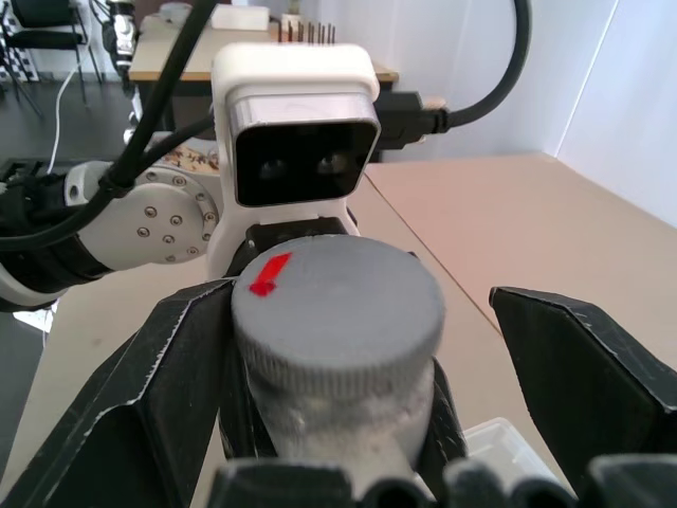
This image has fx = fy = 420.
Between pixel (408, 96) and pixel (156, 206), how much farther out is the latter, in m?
0.064 m
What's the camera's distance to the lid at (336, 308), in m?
0.083 m
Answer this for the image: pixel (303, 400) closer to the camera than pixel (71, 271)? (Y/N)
Y
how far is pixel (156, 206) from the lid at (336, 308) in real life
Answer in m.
0.144 m
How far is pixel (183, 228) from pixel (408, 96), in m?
0.128 m
